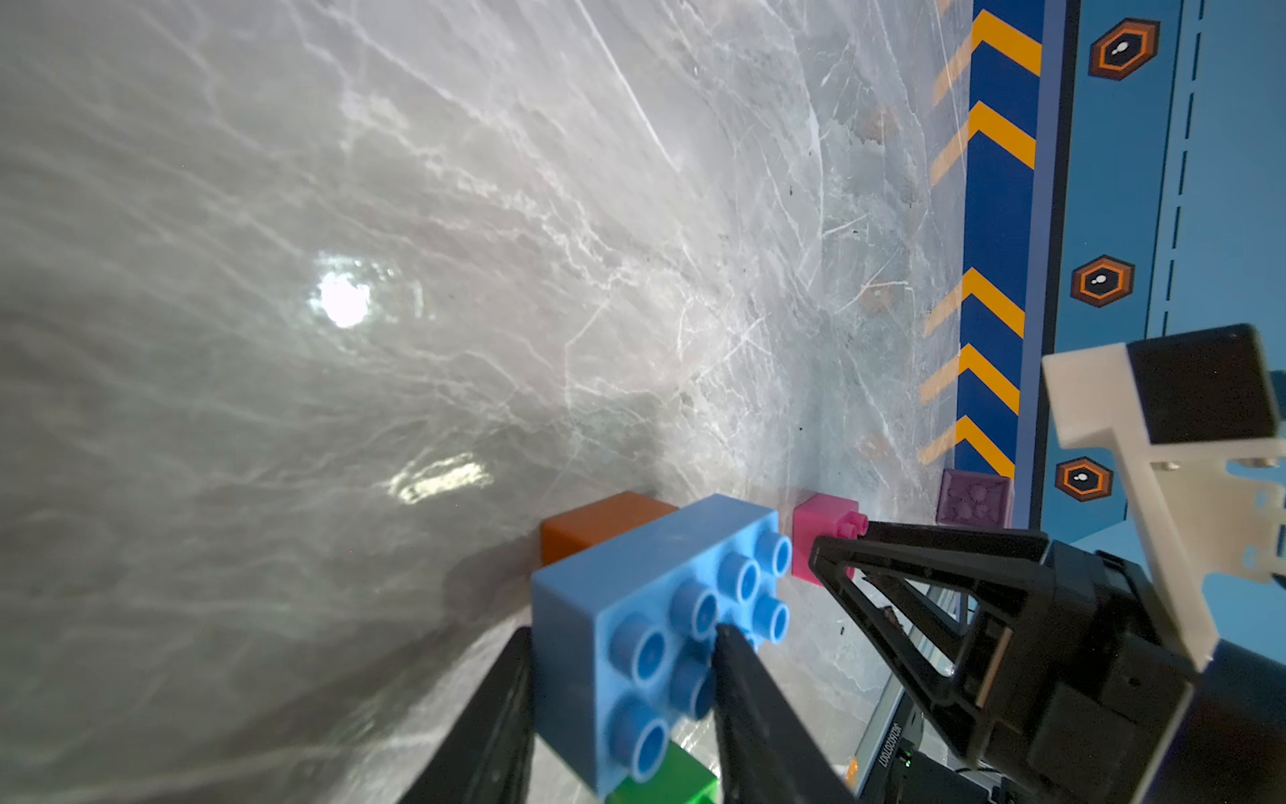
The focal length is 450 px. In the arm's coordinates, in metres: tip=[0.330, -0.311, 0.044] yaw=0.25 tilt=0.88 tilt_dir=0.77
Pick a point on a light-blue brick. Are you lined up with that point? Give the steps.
Light-blue brick: at (627, 578)
Where the gripper would land if lowered straight down: (629, 650)
Error right in the picture ≈ -0.008 m
Error up in the picture ≈ 0.020 m
Picture right, in the arm's axes = (cos(yaw), sin(yaw)) = (cos(0.25), sin(0.25)) = (0.969, 0.247)
Picture up, in the arm's axes = (-sin(yaw), cos(yaw)) = (-0.247, 0.969)
Move = error right × picture right + error up × picture up = -0.008 × (0.969, 0.247) + 0.020 × (-0.247, 0.969) = (-0.013, 0.017) m
Goal = tip + move = (0.330, -0.311) + (-0.013, 0.017) = (0.317, -0.294) m
Distance to move = √((-0.013)² + 0.017²) = 0.021 m
Lined up (within 0.02 m)? 0.021 ≥ 0.02, so no
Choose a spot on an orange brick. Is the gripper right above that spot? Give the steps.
Orange brick: at (599, 521)
Where the gripper would land if lowered straight down: (629, 650)
Error right in the picture ≈ 0.008 m, ignoring height (the point only appears left of the landing spot because of the viewpoint)
Error up in the picture ≈ 0.020 m
Picture right, in the arm's axes = (cos(yaw), sin(yaw)) = (cos(0.25), sin(0.25)) = (0.969, 0.247)
Picture up, in the arm's axes = (-sin(yaw), cos(yaw)) = (-0.247, 0.969)
Move = error right × picture right + error up × picture up = 0.008 × (0.969, 0.247) + 0.020 × (-0.247, 0.969) = (0.003, 0.021) m
Goal = tip + move = (0.330, -0.311) + (0.003, 0.021) = (0.333, -0.290) m
Distance to move = √(0.003² + 0.021²) = 0.021 m
Lined up (within 0.02 m)? 0.021 ≥ 0.02, so no
